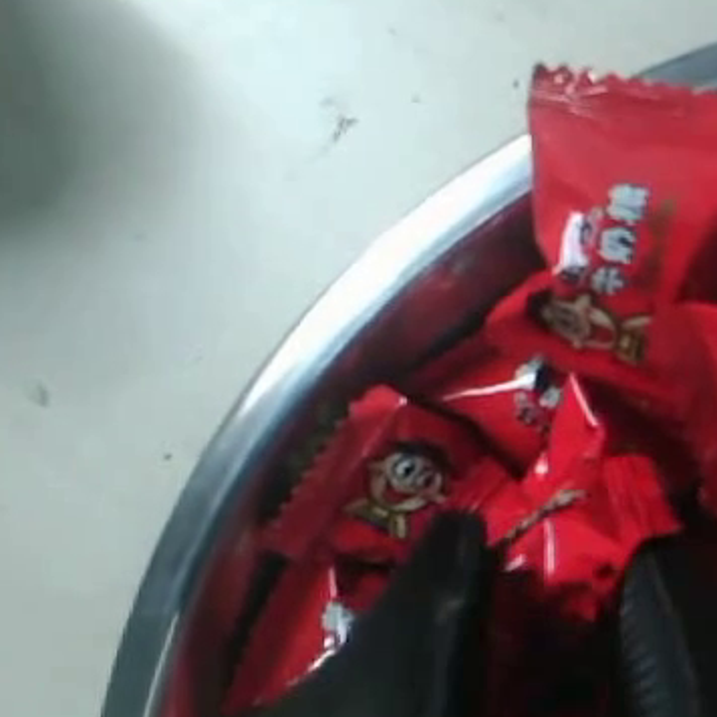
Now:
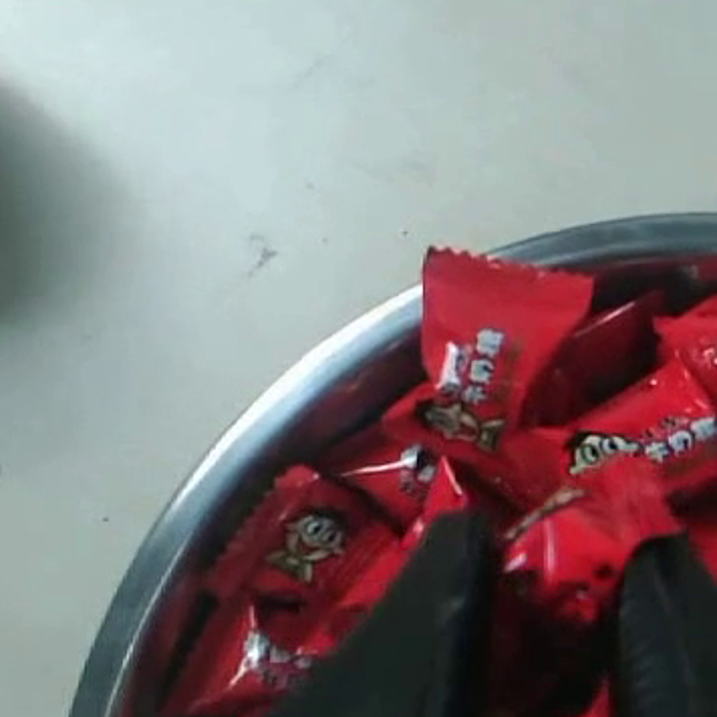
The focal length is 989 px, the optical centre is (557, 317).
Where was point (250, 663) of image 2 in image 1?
[331, 641]
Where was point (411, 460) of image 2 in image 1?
[530, 378]
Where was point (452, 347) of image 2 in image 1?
[574, 212]
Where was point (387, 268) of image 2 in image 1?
[496, 132]
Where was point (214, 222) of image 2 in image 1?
[279, 85]
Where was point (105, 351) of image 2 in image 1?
[160, 252]
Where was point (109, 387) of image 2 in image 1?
[167, 296]
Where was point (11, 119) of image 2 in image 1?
out of view
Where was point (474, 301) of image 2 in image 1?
[604, 143]
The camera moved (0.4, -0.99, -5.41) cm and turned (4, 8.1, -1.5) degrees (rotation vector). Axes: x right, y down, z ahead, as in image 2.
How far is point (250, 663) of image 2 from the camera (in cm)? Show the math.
In image 1: (331, 641)
Lens distortion: small
Corrected for the turn = (331, 641) rotated by (-4, -8.1, 1.5) degrees = (159, 728)
Parallax in x = 159 − 250 = -91 px
Pixels from centre = 159 − 557 = -398 px
Depth = (focal length × move right − pixels from centre × move ahead) ÷ parallax = (989 × 0.4 − (-398) × (-5.41)) ÷ (-91) = (395.6 − 2153.18) ÷ (-91) = -1757.58 ÷ (-91) = 19.3 cm
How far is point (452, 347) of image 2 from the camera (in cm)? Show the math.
In image 1: (574, 212)
Lens distortion: small
Corrected for the turn = (574, 212) rotated by (-4, -8.1, 1.5) degrees = (436, 280)
Parallax in y = 280 − 347 = -67 px
Pixels from centre = 280 − 317 = -37 px
Depth = (focal length × move down − pixels from centre × move ahead) ÷ parallax = (989 × (-0.99) − (-37) × (-5.41)) ÷ (-67) = (-979.11 − 200.17) ÷ (-67) = -1179.28 ÷ (-67) = 17.6 cm
